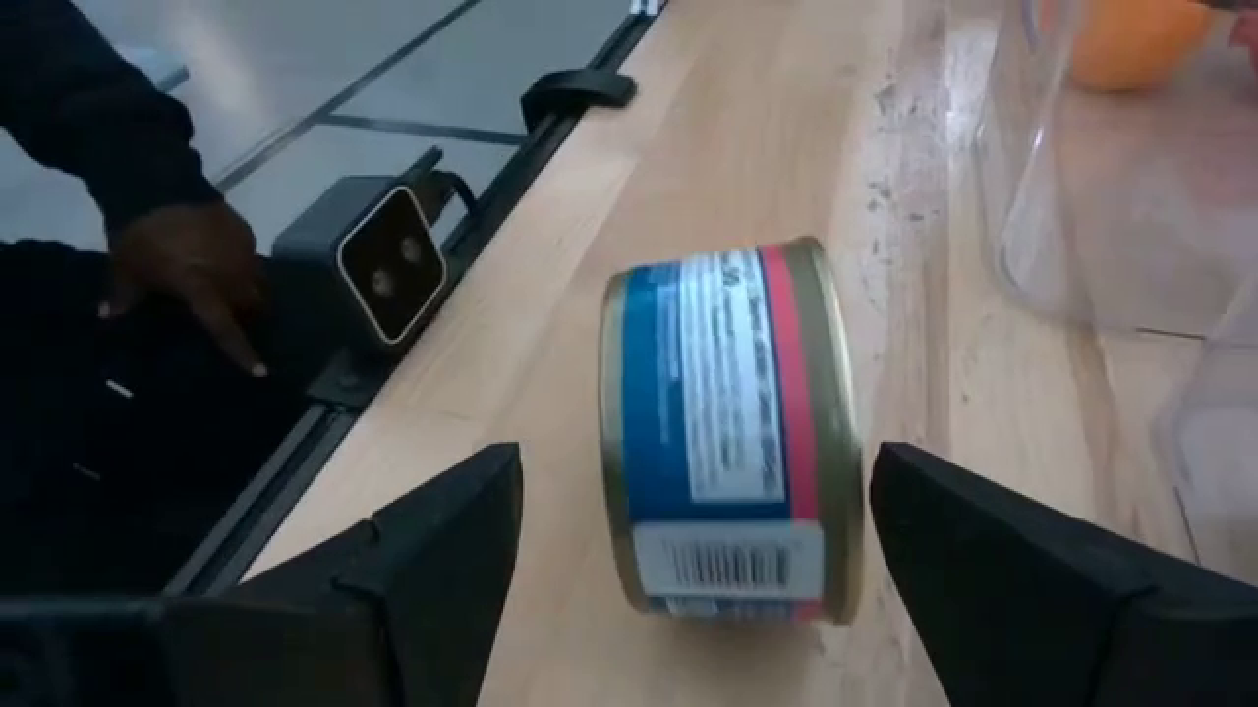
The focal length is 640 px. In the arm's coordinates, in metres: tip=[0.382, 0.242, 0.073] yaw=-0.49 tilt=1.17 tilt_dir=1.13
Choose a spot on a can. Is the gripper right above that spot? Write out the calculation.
Can: pixel (732, 433)
Spot straight below the gripper: (696, 463)
Gap right in the picture ~ 0.008 m
Gap up in the picture ~ 0.003 m
Picture right, in the arm's axes = (cos(yaw), sin(yaw)) = (cos(-0.49), sin(-0.49)) = (0.882, -0.471)
Picture up, in the arm's axes = (-sin(yaw), cos(yaw)) = (0.471, 0.882)
Move = gap right * picture right + gap up * picture up = 0.008 * (0.882, -0.471) + 0.003 * (0.471, 0.882) = (0.008, -0.001) m
Goal = tip + move = (0.382, 0.242) + (0.008, -0.001) = (0.390, 0.241) m
Length of the move = sqrt(0.008**2 + (-0.001)**2) = 0.008 m
Lined up (within 0.02 m)? 0.008 < 0.02, so yes
